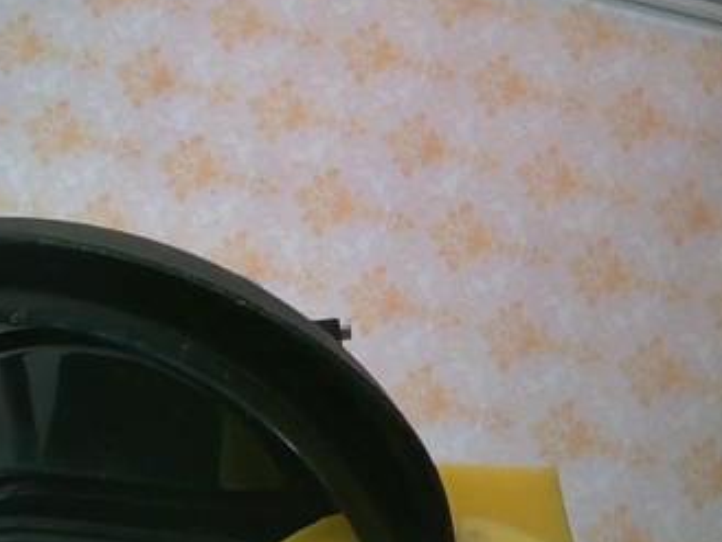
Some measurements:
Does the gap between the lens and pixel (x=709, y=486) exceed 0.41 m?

yes

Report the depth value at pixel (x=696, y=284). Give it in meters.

0.724 m from the camera.

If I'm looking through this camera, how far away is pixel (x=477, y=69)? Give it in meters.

Looks like 0.760 m.

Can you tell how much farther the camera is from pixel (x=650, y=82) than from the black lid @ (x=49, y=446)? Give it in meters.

Just about 0.644 m.

